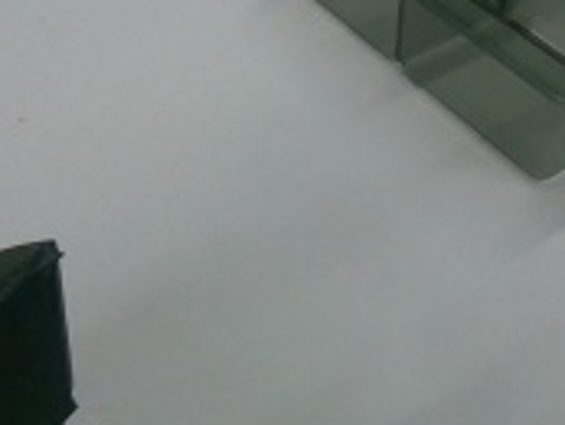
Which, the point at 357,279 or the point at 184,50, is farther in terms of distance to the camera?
the point at 184,50

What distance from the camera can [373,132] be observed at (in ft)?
0.708

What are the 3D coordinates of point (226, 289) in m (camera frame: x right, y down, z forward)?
(-0.014, 0.020, 0.182)

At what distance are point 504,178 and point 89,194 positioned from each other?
118 mm

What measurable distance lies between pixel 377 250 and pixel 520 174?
51mm

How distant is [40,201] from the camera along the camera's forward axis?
0.665 feet

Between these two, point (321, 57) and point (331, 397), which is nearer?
point (331, 397)

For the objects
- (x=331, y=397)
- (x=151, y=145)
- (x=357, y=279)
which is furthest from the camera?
(x=151, y=145)

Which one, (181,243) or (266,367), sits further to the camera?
(181,243)

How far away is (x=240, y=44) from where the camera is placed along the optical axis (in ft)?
0.804

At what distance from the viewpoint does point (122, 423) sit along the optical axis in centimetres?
15.9

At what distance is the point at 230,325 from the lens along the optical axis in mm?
175

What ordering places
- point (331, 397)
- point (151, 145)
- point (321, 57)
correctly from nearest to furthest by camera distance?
point (331, 397) < point (151, 145) < point (321, 57)

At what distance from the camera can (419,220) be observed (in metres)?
0.193

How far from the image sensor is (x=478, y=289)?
178 mm

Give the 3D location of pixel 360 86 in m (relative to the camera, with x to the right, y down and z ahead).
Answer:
(0.026, -0.041, 0.229)

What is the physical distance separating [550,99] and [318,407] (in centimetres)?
9.3

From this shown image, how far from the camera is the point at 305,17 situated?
25.4 cm

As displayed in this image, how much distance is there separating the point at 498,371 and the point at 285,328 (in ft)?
0.169

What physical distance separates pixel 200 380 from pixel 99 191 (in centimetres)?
6.8

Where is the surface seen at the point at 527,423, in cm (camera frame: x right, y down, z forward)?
(5.5, 4.7, 15.5)

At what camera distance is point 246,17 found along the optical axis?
0.836 ft

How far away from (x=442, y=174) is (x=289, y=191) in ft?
0.146
